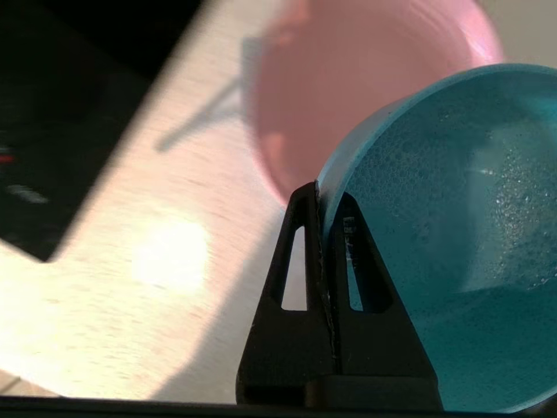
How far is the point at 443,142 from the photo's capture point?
0.598 feet

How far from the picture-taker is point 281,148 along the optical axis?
304mm

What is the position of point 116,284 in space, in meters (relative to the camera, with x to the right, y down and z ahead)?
(-0.141, 0.065, 0.330)

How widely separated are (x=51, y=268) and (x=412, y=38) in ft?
1.150

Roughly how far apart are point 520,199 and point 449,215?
0.036m

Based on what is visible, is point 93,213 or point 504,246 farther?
point 93,213

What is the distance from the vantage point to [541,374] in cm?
16.3

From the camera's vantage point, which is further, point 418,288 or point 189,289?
point 189,289

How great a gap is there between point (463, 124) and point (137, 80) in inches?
9.33

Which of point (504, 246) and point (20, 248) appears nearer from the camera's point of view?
point (504, 246)

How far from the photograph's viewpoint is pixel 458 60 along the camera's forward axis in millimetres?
304

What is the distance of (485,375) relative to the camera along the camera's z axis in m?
0.172

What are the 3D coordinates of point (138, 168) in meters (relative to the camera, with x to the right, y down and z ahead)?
(-0.115, -0.034, 0.312)

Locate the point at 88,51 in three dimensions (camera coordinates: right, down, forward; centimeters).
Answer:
(-14.3, -11.9, 28.6)

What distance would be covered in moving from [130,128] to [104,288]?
0.140 m

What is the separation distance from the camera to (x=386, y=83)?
0.305 meters

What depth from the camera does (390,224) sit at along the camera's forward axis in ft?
0.621

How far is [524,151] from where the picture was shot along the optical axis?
0.592 feet

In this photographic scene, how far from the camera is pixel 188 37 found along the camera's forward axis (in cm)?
29.1

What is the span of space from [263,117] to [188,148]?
0.069 meters

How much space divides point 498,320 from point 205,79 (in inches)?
10.12
